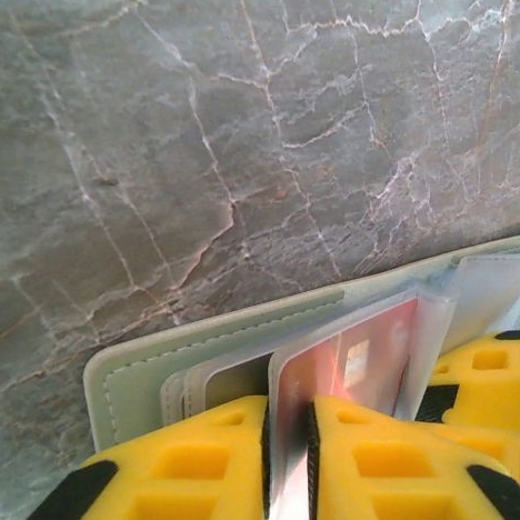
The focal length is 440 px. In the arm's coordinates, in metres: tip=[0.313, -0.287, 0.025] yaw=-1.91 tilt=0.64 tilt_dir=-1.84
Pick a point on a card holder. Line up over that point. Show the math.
Card holder: at (133, 376)
Where the gripper would land: (290, 416)
Error right in the picture ≈ -0.028 m
Error up in the picture ≈ 0.018 m
Picture right, in the arm's axes = (cos(yaw), sin(yaw)) = (cos(-1.91), sin(-1.91)) = (-0.333, -0.943)
Picture up, in the arm's axes = (-sin(yaw), cos(yaw)) = (0.943, -0.333)
Move = error right · picture right + error up · picture up = -0.028 · (-0.333, -0.943) + 0.018 · (0.943, -0.333) = (0.026, 0.020) m
Target = tip + move = (0.313, -0.287) + (0.026, 0.020) = (0.339, -0.267) m
Length of the move = √(0.026² + 0.020²) = 0.033 m
Lined up before the move (within 0.02 m)? 0.033 ≥ 0.02, so no
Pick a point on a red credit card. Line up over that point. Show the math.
Red credit card: at (362, 360)
Where the gripper would land: (290, 416)
Error right in the picture ≈ 0.022 m
Error up in the picture ≈ 0.004 m
Picture right, in the arm's axes = (cos(yaw), sin(yaw)) = (cos(-1.91), sin(-1.91)) = (-0.333, -0.943)
Picture up, in the arm's axes = (-sin(yaw), cos(yaw)) = (0.943, -0.333)
Move = error right · picture right + error up · picture up = 0.022 · (-0.333, -0.943) + 0.004 · (0.943, -0.333) = (-0.004, -0.022) m
Target = tip + move = (0.313, -0.287) + (-0.004, -0.022) = (0.309, -0.309) m
Length of the move = √((-0.004)² + (-0.022)²) = 0.022 m
Lined up before the move (within 0.02 m)? 0.022 ≥ 0.02, so no
